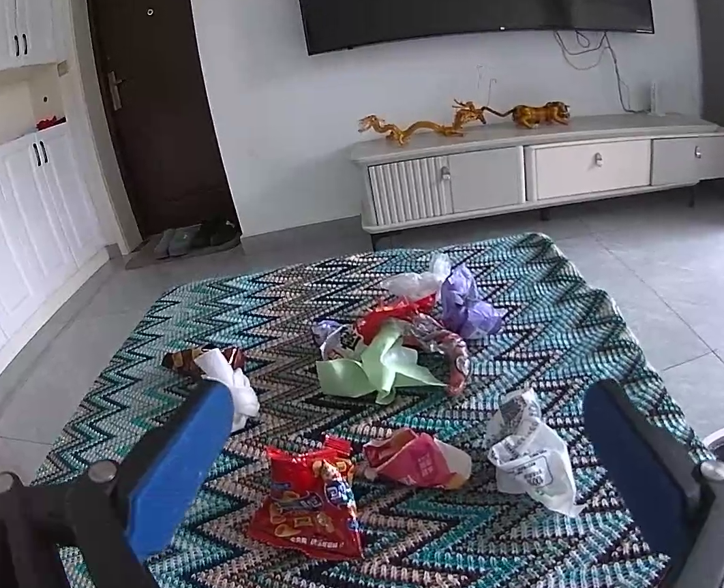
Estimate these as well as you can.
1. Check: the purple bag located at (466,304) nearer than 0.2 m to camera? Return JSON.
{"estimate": false}
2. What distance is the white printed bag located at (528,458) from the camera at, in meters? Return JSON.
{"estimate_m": 0.220}
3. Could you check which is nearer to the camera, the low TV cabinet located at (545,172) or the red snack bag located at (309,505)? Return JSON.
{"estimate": "red snack bag"}
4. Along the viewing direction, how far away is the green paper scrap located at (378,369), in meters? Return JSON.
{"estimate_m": 0.316}
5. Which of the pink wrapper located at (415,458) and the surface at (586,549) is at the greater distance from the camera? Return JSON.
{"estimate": "pink wrapper located at (415,458)"}
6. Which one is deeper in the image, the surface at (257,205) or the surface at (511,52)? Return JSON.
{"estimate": "surface at (257,205)"}
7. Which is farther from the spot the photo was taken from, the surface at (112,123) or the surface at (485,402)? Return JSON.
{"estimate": "surface at (112,123)"}
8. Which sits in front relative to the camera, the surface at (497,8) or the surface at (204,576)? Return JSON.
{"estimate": "surface at (204,576)"}
